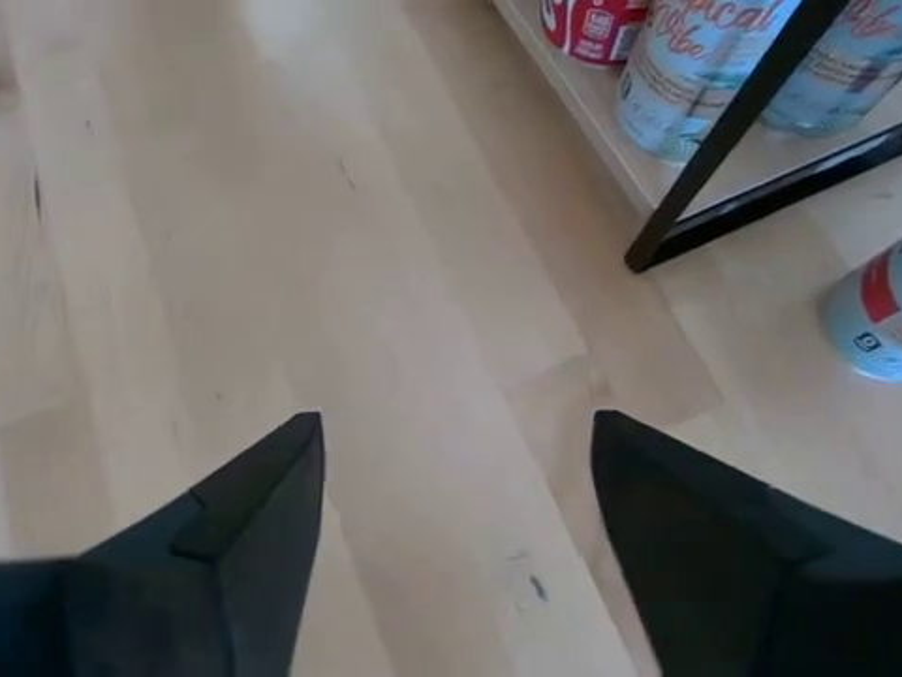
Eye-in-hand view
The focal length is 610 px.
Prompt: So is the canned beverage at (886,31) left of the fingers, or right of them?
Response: right

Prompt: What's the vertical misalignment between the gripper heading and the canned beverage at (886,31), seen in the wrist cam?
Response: up by 0.083 m

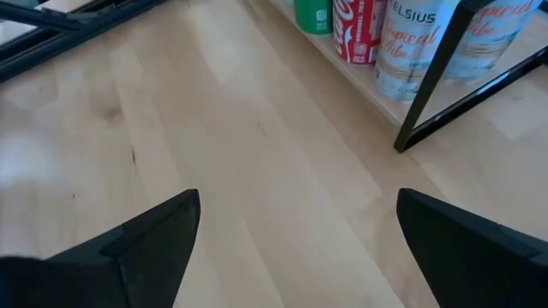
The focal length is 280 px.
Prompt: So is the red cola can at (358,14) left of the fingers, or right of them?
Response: right

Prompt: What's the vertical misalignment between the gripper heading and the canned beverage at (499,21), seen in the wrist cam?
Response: up by 0.076 m

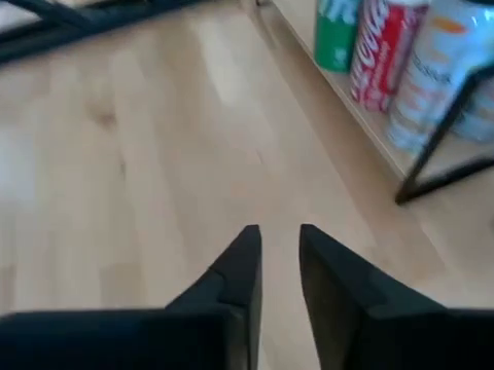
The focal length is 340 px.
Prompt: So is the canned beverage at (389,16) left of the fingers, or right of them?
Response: right

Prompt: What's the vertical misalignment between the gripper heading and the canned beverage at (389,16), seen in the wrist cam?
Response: up by 0.088 m

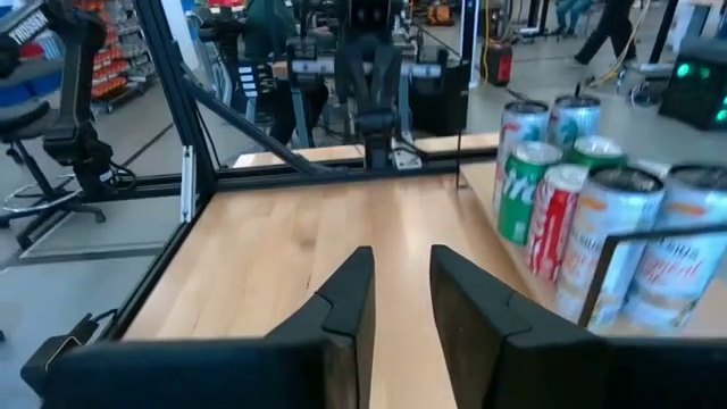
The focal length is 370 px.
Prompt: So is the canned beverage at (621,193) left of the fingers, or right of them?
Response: right

